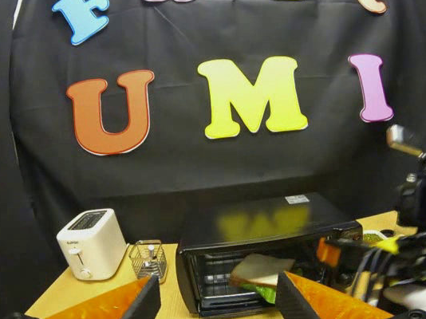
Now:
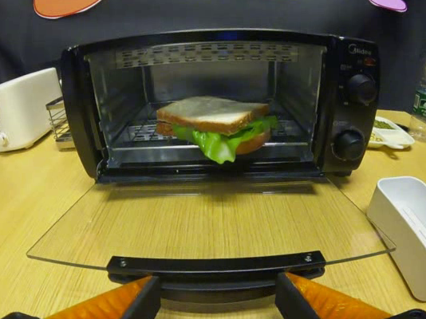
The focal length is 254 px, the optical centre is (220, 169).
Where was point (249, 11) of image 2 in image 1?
[266, 152]
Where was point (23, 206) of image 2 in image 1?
out of view
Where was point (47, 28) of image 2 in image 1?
[93, 163]
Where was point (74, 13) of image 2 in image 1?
[118, 153]
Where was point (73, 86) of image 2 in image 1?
[184, 268]
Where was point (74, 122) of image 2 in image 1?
[182, 285]
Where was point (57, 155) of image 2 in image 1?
hidden
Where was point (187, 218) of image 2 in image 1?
out of view
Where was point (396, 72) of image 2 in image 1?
[385, 175]
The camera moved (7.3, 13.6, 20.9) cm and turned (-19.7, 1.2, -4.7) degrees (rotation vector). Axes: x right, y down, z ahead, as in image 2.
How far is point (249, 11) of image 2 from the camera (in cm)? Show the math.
In image 1: (266, 152)
Lens distortion: too large to triangulate
Estimated depth: about 52.1 cm
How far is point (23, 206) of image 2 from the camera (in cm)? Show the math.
In image 1: out of view, so can't triangulate
Estimated depth: about 26.4 cm
